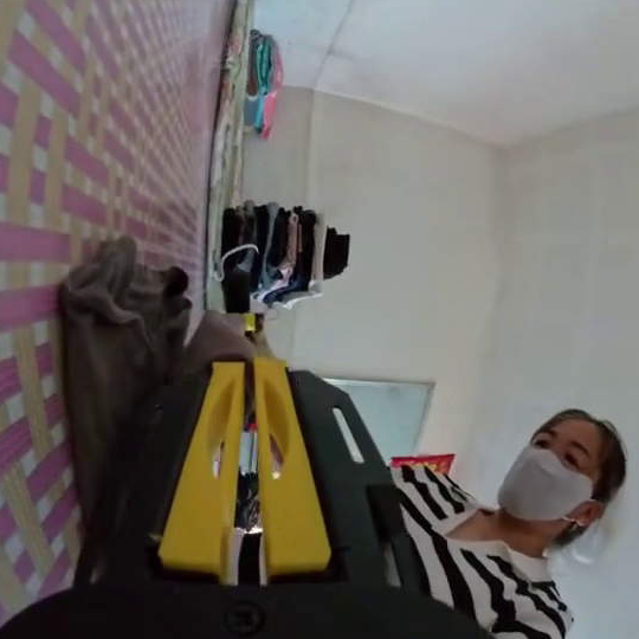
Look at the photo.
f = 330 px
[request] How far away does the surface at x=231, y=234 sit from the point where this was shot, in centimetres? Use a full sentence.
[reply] Seen from the camera, the surface at x=231, y=234 lies at a depth of 92.0 cm.
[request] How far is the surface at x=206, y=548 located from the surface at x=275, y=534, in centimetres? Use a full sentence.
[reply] The segment joining the surface at x=206, y=548 and the surface at x=275, y=534 has a length of 1.5 cm.
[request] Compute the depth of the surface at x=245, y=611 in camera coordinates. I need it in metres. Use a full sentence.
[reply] The camera is separated from the surface at x=245, y=611 by 0.041 m.
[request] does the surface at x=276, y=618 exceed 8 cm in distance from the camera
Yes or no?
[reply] No.
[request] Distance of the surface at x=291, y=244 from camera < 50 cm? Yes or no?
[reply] No.
